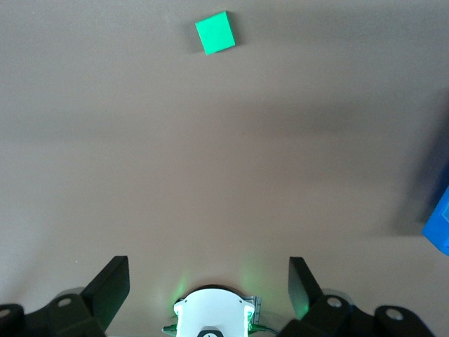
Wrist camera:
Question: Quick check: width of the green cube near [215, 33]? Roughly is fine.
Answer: 0.04 metres.

